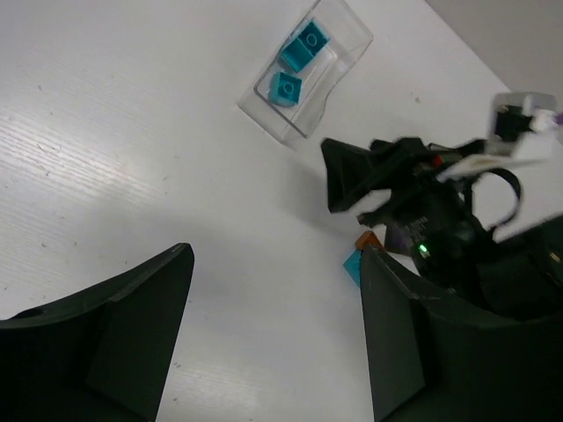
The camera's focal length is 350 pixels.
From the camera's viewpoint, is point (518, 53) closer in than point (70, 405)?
no
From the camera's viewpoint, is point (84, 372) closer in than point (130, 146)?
yes
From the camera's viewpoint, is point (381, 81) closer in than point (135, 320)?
no
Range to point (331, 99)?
46 cm
